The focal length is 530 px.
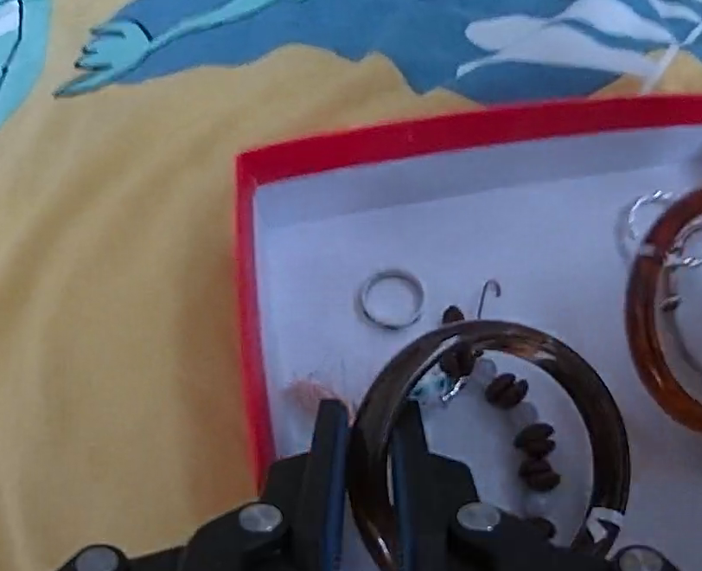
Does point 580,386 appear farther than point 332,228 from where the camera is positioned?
No

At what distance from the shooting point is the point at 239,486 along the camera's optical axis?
141 mm

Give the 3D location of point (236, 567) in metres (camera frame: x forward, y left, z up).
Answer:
(0.066, 0.016, -0.040)

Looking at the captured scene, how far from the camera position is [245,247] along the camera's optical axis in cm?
14.1

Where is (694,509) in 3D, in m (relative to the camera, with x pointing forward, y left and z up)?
(0.126, -0.103, -0.069)

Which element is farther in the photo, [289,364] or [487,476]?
[289,364]

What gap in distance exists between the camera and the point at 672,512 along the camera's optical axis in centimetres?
12.7

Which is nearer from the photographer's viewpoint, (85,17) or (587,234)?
(587,234)

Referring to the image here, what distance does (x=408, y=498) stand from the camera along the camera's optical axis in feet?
0.28

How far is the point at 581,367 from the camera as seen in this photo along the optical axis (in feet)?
0.41

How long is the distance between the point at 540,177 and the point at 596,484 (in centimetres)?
11.1

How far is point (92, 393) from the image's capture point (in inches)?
6.19

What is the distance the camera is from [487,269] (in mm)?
170

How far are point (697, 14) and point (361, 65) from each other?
223 mm

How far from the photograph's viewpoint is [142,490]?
0.14 meters

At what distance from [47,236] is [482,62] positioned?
20.0 cm

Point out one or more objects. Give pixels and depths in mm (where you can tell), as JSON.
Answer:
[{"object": "amber bangle", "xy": [647, 335]}, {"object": "dark brown bangle", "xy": [601, 428]}, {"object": "red box", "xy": [245, 247], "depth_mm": 143}, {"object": "dark bead bracelet", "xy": [526, 447]}, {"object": "small silver ring", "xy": [391, 299]}]

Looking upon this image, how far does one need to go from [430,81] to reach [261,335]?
0.14 meters
